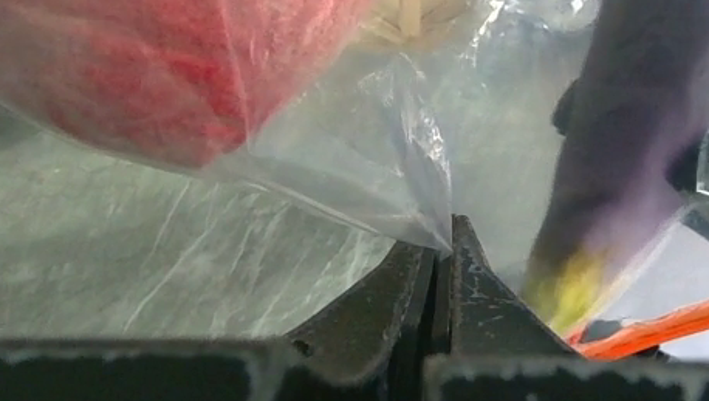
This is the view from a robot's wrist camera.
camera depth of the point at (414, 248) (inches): 5
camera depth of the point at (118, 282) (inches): 8
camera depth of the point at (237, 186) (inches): 9
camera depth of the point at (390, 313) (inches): 4
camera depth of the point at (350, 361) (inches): 3
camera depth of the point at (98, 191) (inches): 7
